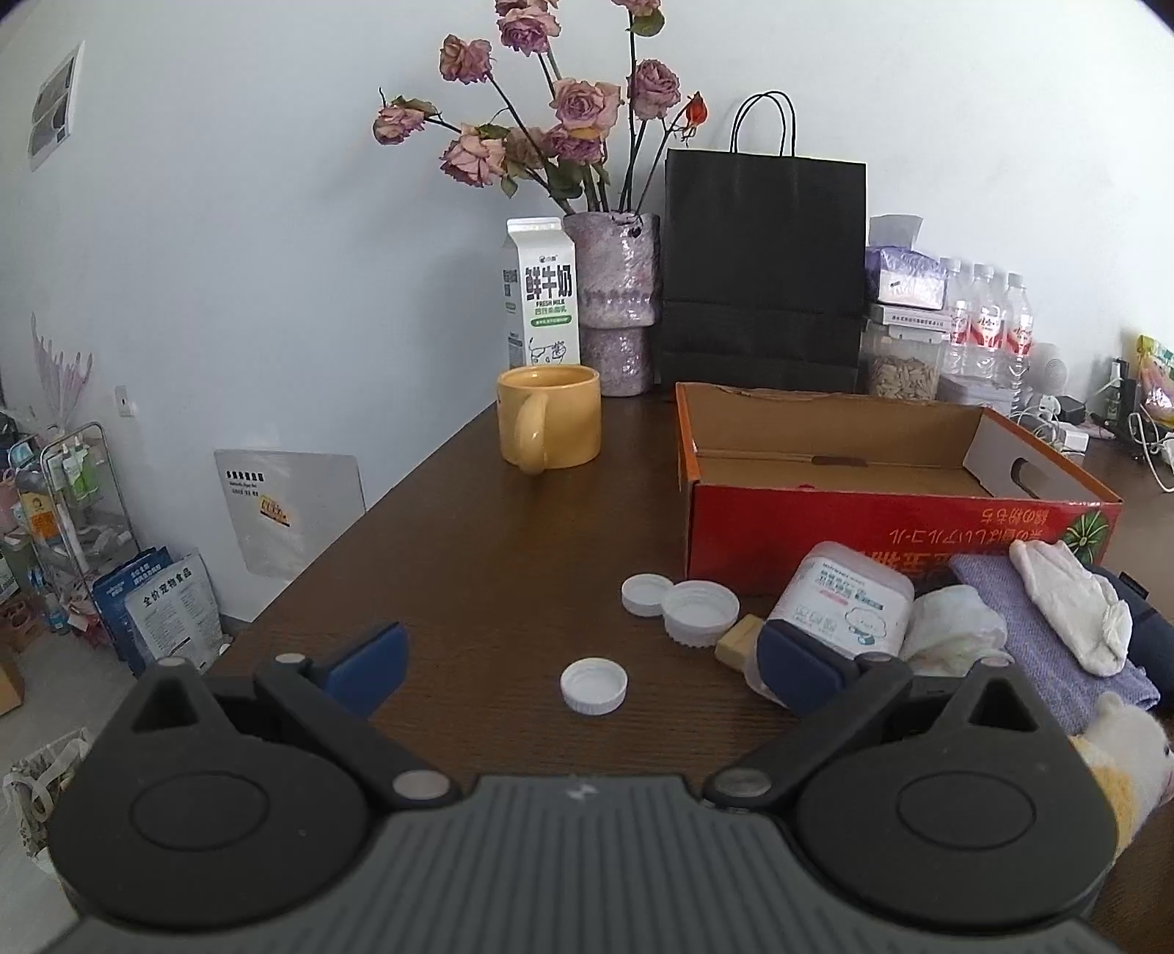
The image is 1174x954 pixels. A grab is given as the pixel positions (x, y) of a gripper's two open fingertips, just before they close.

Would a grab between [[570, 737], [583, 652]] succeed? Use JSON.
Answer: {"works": true}

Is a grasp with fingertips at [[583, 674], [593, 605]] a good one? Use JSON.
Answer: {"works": false, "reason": "finger_hits_object"}

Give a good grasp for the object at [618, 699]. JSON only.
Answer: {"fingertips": [[540, 693], [648, 691]]}

